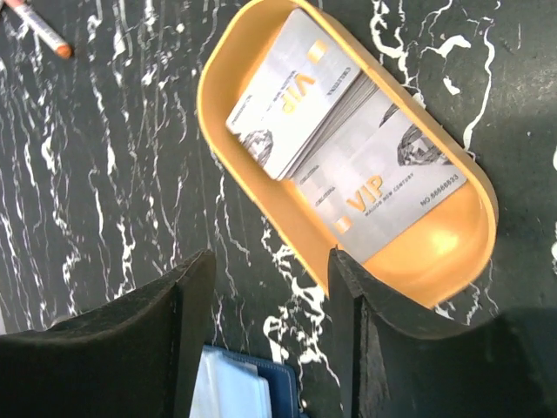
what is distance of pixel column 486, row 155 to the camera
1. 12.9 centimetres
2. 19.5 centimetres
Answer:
2
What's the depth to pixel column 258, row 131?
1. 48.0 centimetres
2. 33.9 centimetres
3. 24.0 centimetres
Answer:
3
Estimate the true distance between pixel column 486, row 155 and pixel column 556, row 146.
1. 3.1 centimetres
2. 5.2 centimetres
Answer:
1
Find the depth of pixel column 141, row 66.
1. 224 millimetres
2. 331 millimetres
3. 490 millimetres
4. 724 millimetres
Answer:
2
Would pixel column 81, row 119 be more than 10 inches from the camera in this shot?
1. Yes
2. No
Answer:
1
